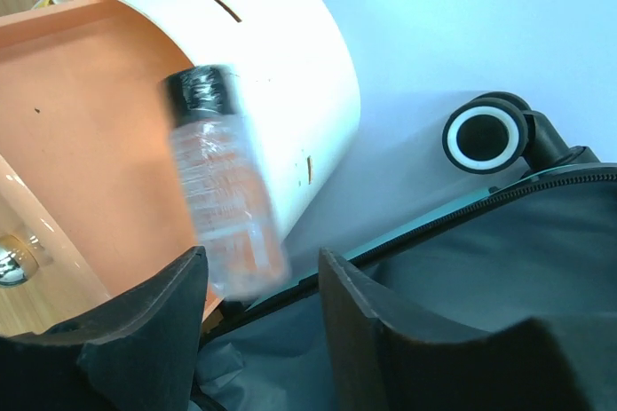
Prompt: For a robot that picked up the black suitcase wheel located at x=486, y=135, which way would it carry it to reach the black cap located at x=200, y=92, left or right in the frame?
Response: left

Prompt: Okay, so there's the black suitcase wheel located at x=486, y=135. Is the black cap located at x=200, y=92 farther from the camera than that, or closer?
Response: closer

